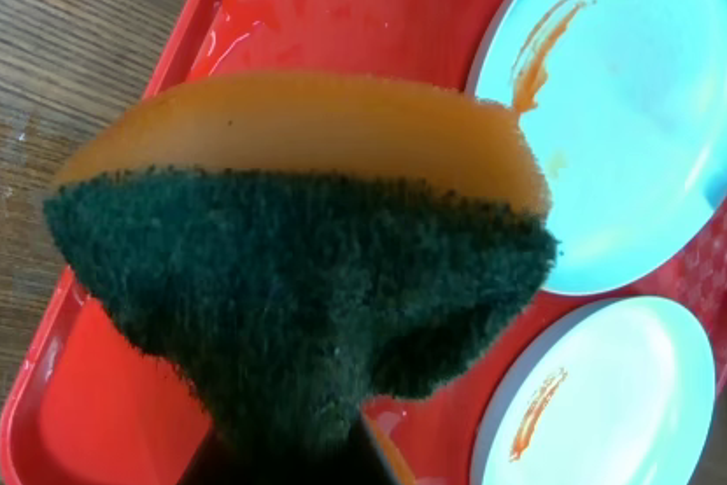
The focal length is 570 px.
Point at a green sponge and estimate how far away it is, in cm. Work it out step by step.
Pixel: (321, 289)
Opposite edges: (292, 457), (301, 173)
Span in pixels = √((301 − 292)² + (457 − 173)²) = 284 px
Physical span ≈ 3.2 cm
Distance = focal length × physical span ÷ span in pixels = 570 × 3.2 ÷ 284 = 6.4 cm
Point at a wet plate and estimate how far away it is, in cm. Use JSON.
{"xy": [629, 56], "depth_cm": 27.5}
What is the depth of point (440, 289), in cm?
6.3
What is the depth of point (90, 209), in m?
0.064
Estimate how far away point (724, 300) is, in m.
0.371
